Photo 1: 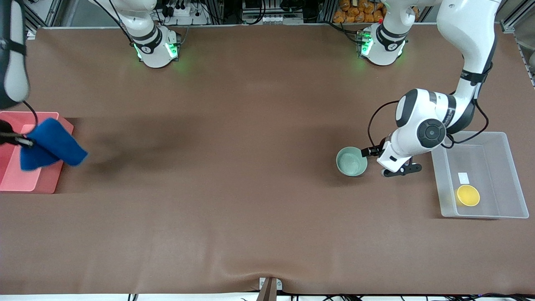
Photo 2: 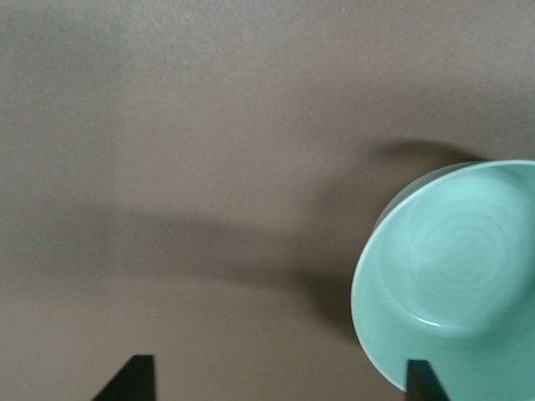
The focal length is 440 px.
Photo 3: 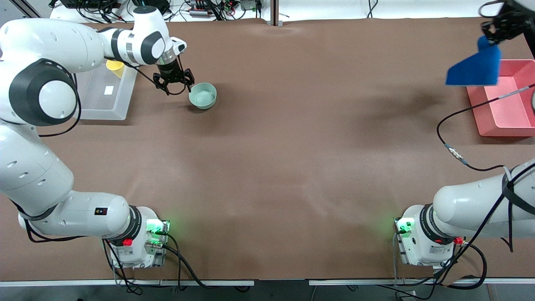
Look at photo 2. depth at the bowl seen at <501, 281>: 9 inches
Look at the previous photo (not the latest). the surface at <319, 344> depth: 10 inches
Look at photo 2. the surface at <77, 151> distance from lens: 9 inches
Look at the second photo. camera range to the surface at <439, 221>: 8 inches
